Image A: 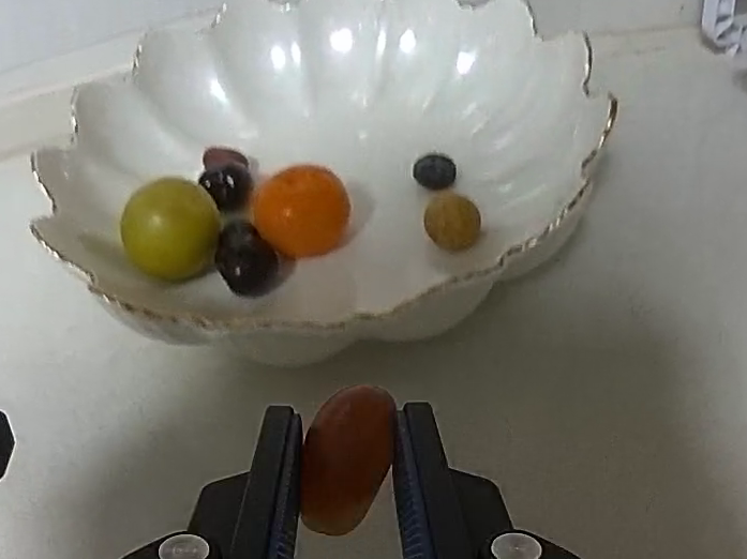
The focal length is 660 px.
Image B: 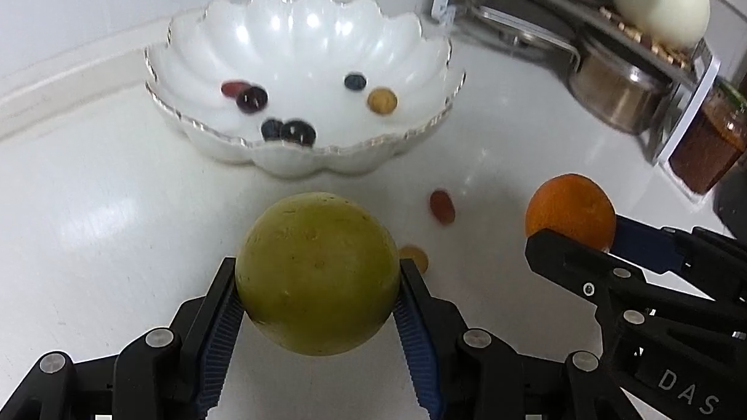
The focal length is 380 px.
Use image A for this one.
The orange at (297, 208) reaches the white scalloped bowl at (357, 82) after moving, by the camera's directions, 2.9 centimetres right, 8.7 centimetres up and 10.9 centimetres forward.
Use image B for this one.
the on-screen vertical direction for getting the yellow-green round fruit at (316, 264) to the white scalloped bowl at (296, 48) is up
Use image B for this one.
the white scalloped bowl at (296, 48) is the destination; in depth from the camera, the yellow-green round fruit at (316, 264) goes farther
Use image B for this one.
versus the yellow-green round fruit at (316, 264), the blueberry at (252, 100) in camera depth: farther
